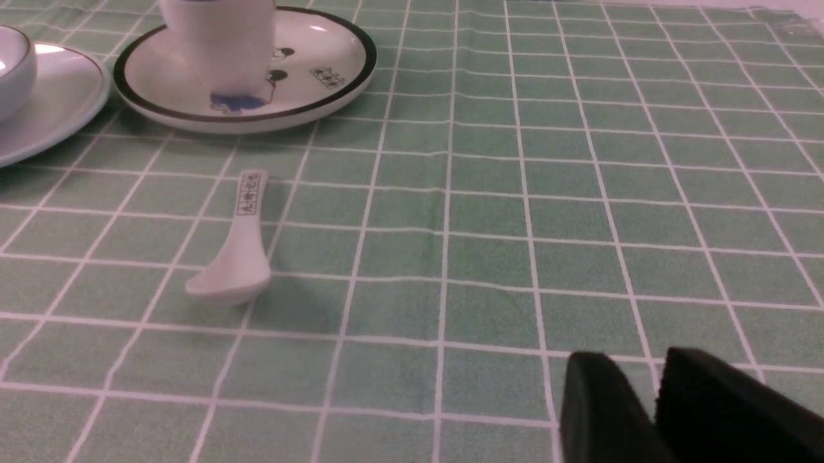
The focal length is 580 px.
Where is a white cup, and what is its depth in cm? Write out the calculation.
Location: (221, 29)
Endpoints: (178, 48), (273, 48)
Span in the image = 273 - 178 = 95 px
Real span ~ 6.4 cm
Depth = focal length * real span / span in the image = 580 * 6.4 / 95 = 39.1 cm
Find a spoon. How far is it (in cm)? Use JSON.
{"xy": [235, 277], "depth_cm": 28.0}
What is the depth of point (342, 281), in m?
0.302
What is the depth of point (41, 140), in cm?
35.6
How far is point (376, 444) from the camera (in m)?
0.236
